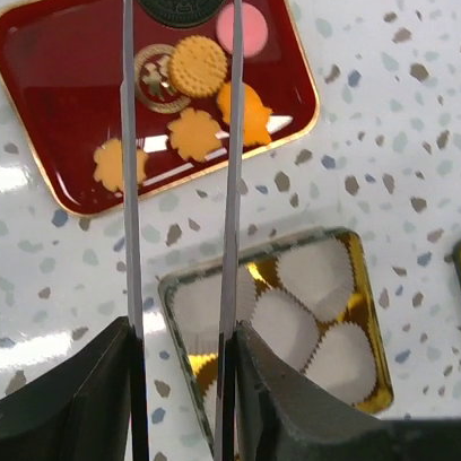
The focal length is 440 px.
The distance separating the red tray at (42, 79) and the cookie at (198, 64) is roughly 125 mm.
The depth of the cookie is 360 mm.
For the cookie, the width is 47 mm.
Seen from the camera, the red tray lies at a depth of 347 mm.
